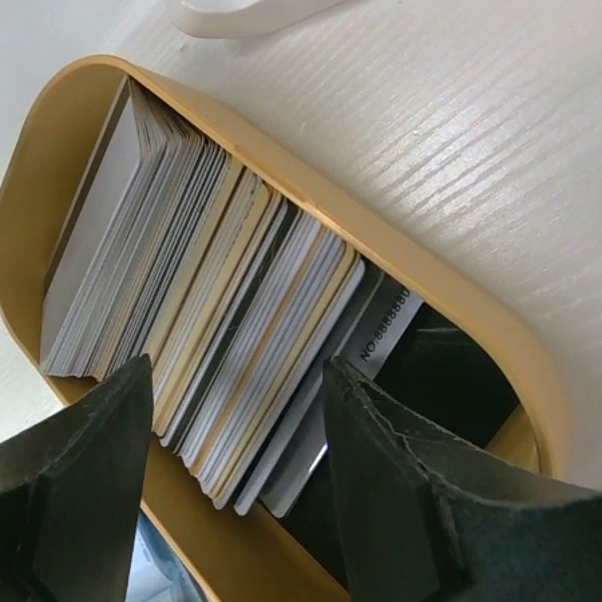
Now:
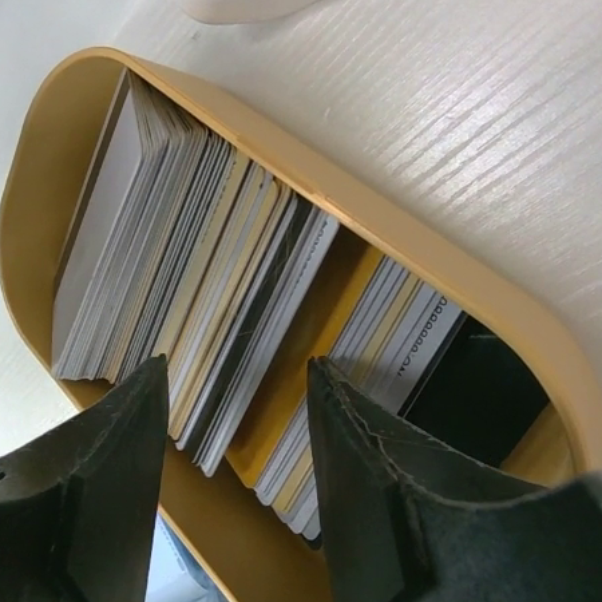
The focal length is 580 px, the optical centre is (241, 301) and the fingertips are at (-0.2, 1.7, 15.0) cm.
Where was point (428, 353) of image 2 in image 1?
[386, 350]
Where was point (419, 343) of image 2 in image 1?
[376, 339]
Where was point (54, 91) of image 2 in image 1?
[56, 94]
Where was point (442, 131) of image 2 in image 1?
[407, 146]
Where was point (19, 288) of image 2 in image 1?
[9, 284]
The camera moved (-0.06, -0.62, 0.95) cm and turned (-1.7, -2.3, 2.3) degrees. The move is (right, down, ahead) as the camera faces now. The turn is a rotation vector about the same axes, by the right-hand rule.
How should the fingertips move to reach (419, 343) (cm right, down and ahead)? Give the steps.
Match in image 1: (376, 339)
Lens distortion: small
Corrected for the turn = (376, 339) rotated by (1.7, 2.3, -2.3) degrees = (402, 316)
Disparity in y = 316 - 343 = -27 px
Pixels from centre = 316 - 301 = 15 px
Depth = (focal length * move down - pixels from centre * move ahead) / disparity = (580 * (-0.62) - 15 * 0.95) / (-27) = (-359.6 - 14.25) / (-27) = -373.85 / (-27) = 13.8 cm
Right of the camera = (x - centre x) * depth / focal length = (419 - 241) * 13.8 / 580 = 4.2 cm
Down from the camera = (y - centre y) * depth / focal length = (343 - 301) * 13.8 / 580 = 1.0 cm
Offset = (right, down, depth) - fingertips = (4.2, 1.0, 13.8) - (-0.2, 1.7, 15.0) = (4.4, -0.7, -1.2) cm
Is that point where the fingertips would close? maybe
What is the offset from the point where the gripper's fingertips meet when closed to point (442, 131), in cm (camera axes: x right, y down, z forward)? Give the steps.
Match in image 1: (407, 146)
Lens distortion: small
Corrected for the turn = (407, 146) rotated by (1.7, 2.3, -2.3) degrees = (427, 118)
Disparity in x = 427 - 442 = -15 px
Pixels from centre = 427 - 241 = 186 px
Depth = (focal length * move right - pixels from centre * move ahead) / disparity = (580 * (-0.06) - 186 * 0.95) / (-15) = (-34.8 - 176.7) / (-15) = -211.5 / (-15) = 14.1 cm
Right of the camera = (x - centre x) * depth / focal length = (442 - 241) * 14.1 / 580 = 4.9 cm
Down from the camera = (y - centre y) * depth / focal length = (131 - 301) * 14.1 / 580 = -4.1 cm
Offset = (right, down, depth) - fingertips = (4.9, -4.1, 14.1) - (-0.2, 1.7, 15.0) = (5.1, -5.8, -0.9) cm
Is that point where the fingertips would close? no
